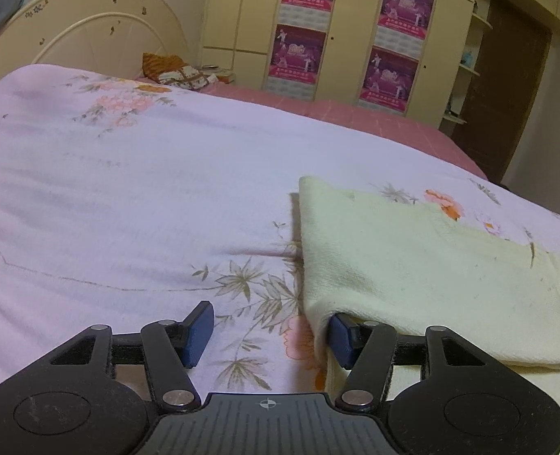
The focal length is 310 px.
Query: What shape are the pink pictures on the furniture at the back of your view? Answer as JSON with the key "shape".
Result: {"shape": "rectangular"}
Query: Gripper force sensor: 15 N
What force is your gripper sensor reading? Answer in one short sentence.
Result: My gripper force sensor reads 15 N.
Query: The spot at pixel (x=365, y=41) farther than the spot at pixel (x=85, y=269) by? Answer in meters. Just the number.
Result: 1.83
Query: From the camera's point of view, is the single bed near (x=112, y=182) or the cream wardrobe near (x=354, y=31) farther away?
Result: cream wardrobe
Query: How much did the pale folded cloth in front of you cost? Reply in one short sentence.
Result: I can't tell its price from the photo.
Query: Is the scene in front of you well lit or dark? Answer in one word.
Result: Well-lit
